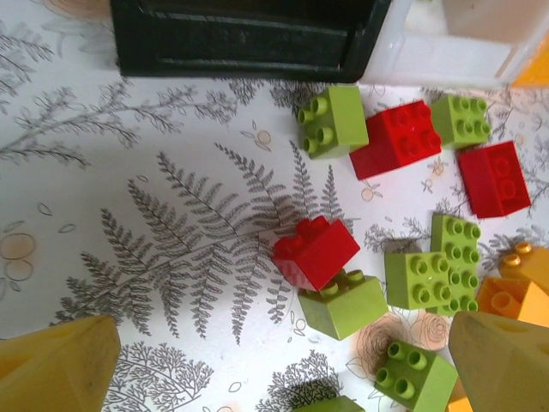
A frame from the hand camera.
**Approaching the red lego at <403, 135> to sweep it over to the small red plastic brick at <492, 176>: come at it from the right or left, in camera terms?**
left

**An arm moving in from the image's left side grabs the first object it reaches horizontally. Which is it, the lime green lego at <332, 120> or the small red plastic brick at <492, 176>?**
the lime green lego

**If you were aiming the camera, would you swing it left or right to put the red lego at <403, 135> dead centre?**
right

